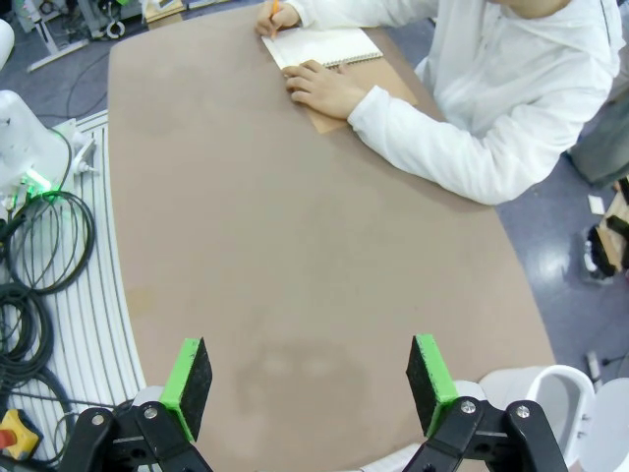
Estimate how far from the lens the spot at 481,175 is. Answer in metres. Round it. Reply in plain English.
From where the picture was taken, the spot at 481,175 is about 0.49 metres away.
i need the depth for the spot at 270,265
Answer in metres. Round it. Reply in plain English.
The depth of the spot at 270,265 is 0.49 metres.
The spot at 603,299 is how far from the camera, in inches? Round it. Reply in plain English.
Seen from the camera, the spot at 603,299 lies at a depth of 59 inches.
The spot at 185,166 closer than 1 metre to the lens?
yep
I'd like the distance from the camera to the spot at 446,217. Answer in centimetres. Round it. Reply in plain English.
The estimated depth of the spot at 446,217 from the camera is 54 centimetres.
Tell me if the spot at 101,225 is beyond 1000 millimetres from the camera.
nope
